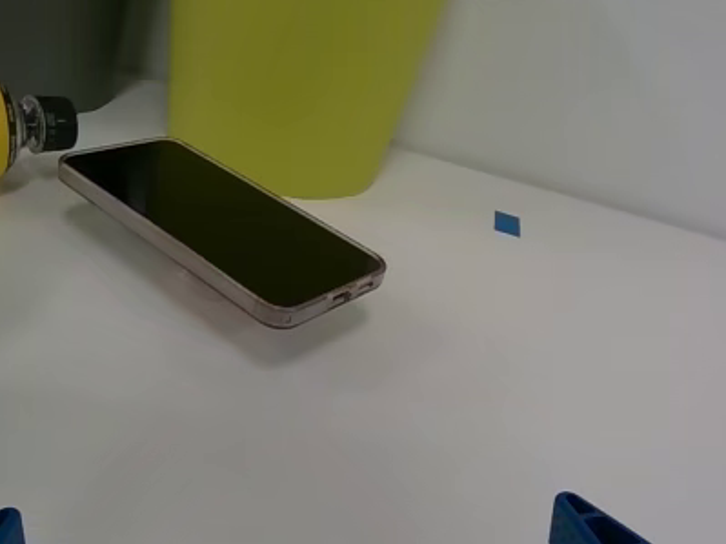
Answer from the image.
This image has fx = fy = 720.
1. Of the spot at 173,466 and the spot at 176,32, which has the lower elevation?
The spot at 173,466
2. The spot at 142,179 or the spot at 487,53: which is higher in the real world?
The spot at 487,53
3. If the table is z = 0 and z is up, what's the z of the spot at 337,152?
Approx. 3.3 centimetres
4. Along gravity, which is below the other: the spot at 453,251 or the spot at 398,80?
The spot at 453,251
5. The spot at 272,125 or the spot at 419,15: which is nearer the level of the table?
The spot at 272,125
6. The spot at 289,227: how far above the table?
Approx. 3.7 centimetres
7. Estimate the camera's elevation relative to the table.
Approx. 18.8 centimetres
